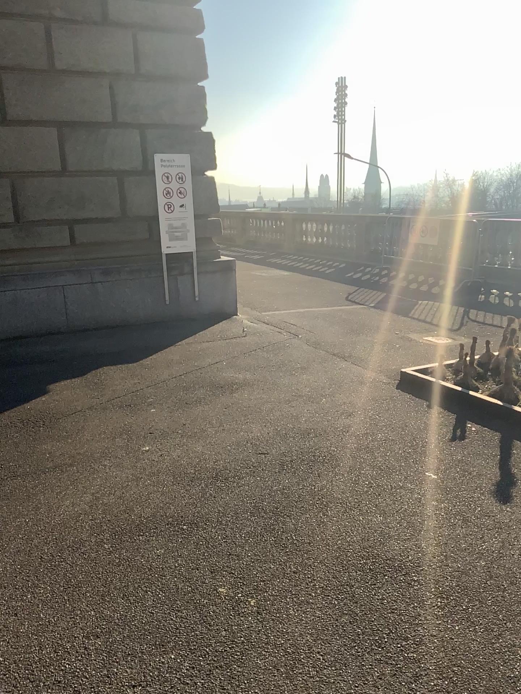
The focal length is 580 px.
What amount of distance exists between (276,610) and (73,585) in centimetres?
82

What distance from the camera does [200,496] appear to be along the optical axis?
299cm

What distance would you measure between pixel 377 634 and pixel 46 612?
3.96 feet

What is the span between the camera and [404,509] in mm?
2820

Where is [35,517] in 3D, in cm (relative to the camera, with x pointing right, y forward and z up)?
(-109, 280, -87)

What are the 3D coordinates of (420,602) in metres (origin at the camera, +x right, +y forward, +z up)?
(0.60, 2.16, -0.98)

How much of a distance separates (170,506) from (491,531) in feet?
4.98

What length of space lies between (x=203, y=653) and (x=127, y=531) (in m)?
0.86

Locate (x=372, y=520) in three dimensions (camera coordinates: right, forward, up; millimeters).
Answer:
(531, 2727, -857)

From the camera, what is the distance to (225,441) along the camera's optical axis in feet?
12.0

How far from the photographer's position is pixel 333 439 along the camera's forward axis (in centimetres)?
371

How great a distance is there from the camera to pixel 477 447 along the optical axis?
356 centimetres

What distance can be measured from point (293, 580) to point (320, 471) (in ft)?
3.24

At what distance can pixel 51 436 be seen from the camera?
3719 millimetres

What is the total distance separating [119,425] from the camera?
12.8 ft

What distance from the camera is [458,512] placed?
280 cm

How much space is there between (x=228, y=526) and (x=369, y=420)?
5.46ft

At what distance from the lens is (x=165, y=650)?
6.39 ft
